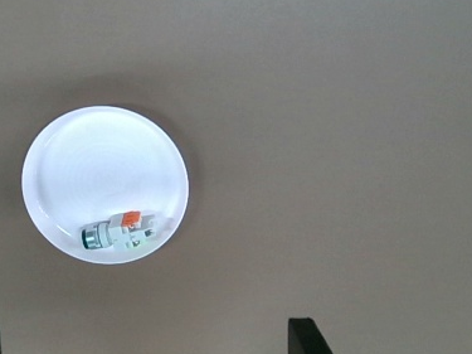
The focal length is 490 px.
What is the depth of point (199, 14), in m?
0.50
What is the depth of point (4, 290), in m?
0.60
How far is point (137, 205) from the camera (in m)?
0.56
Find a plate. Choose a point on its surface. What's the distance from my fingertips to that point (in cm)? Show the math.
Where the fingertips would meet: pixel (144, 326), depth ≈ 16.4 cm
Plate: pixel (102, 163), depth ≈ 54.4 cm
Ahead = object depth - fingertip depth = 54.4 - 16.4 = 38.0 cm
Right of the fingertips ≈ -7.2 cm
Down from the fingertips ≈ -4.5 cm
Straight-line distance = √(ahead² + right² + down²) = √(38.0² + (-7.2)² + (-4.5)²) = 38.9 cm
